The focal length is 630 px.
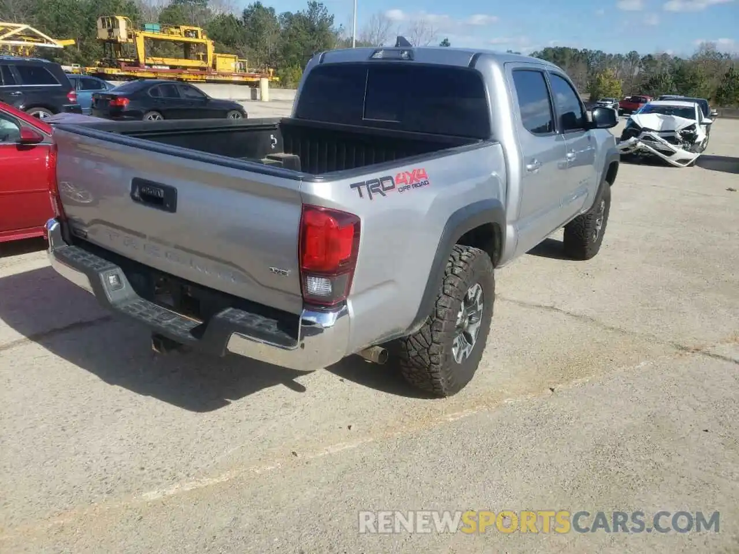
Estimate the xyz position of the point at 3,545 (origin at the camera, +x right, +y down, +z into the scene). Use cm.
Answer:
(-147, 108, 253)

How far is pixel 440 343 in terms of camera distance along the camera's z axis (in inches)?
136

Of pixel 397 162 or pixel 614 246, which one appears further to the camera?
pixel 614 246

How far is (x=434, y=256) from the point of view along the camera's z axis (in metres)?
3.21

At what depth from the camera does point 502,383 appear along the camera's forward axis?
405cm

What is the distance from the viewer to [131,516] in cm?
273

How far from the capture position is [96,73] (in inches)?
1267

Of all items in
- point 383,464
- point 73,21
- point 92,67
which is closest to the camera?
point 383,464

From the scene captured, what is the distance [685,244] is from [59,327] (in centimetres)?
712

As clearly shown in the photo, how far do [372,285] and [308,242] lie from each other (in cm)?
42

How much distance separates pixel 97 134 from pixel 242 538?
221cm

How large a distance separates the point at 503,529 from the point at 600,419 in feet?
3.98

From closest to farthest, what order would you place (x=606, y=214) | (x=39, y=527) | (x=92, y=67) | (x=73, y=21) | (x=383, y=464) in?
(x=39, y=527) → (x=383, y=464) → (x=606, y=214) → (x=92, y=67) → (x=73, y=21)

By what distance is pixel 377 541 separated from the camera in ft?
8.75

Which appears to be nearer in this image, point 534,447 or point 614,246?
point 534,447

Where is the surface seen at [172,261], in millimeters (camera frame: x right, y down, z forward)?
(-983, -79, 3150)

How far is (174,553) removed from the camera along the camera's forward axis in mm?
2535

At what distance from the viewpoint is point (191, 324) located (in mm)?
3145

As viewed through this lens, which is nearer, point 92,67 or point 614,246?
point 614,246

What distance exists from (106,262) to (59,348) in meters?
1.11

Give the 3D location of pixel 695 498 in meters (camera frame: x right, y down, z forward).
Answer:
(1.56, 1.06, 3.02)

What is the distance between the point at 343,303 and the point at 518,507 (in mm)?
1249

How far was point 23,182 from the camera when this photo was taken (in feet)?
18.7
